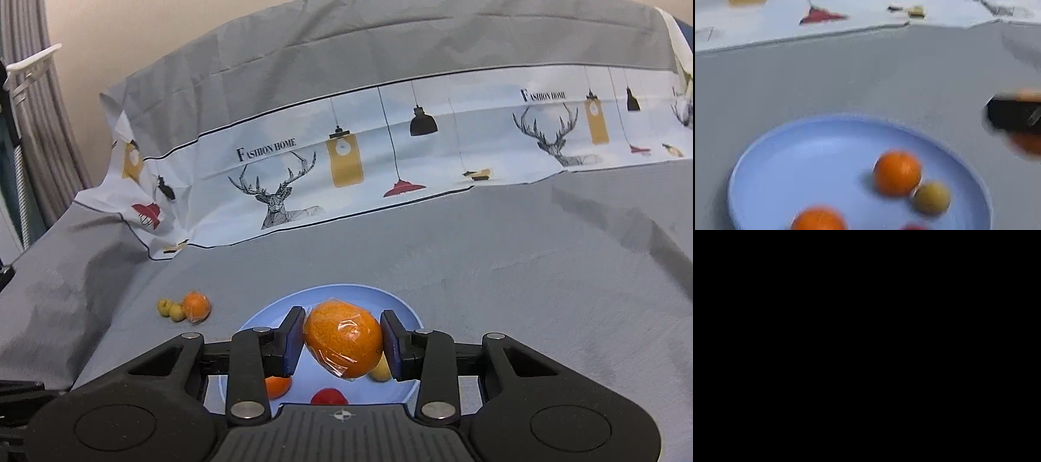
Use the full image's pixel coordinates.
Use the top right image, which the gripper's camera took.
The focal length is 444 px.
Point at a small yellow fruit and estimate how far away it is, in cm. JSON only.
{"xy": [932, 198], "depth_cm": 33.0}
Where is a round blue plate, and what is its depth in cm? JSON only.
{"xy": [798, 159], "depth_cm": 37.9}
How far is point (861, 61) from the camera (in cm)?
54.4
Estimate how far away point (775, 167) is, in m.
0.367
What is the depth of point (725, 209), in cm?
33.4
